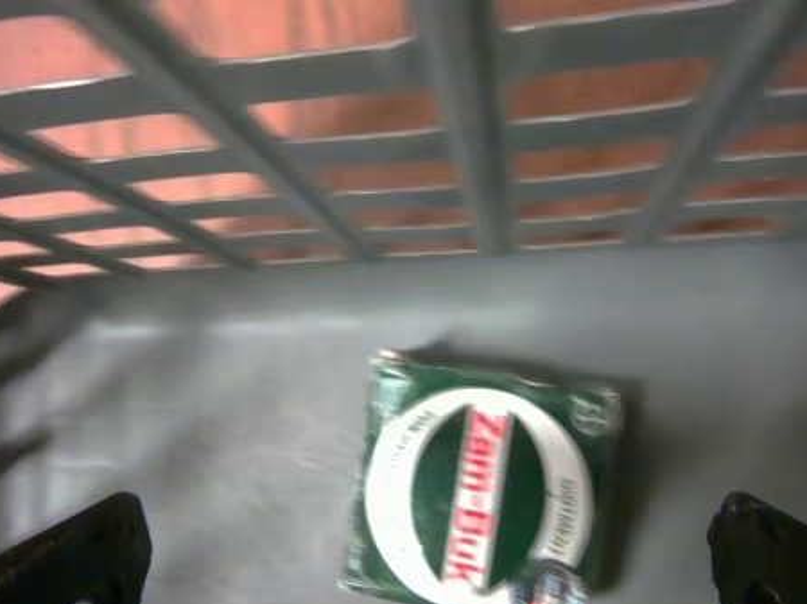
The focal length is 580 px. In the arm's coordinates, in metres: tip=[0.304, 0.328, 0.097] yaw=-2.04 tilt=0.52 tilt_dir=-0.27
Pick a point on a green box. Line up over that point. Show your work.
Green box: at (483, 493)
Spot straight below the gripper: (443, 468)
Offset right in the image ≈ 0.011 m
Offset up in the image ≈ -0.006 m
Image right, in the arm's axes = (cos(yaw), sin(yaw)) = (cos(-2.04), sin(-2.04)) = (-0.452, -0.892)
Image up, in the arm's axes = (-sin(yaw), cos(yaw)) = (0.892, -0.452)
Move = offset right · image right + offset up · image up = 0.011 · (-0.452, -0.892) + (-0.006) · (0.892, -0.452) = (-0.010, -0.007) m
Goal = tip + move = (0.304, 0.328) + (-0.010, -0.007) = (0.294, 0.321) m
Length of the move = √((-0.010)² + (-0.007)²) = 0.012 m
Lined up already (within 0.02 m)? 0.012 < 0.02, so yes
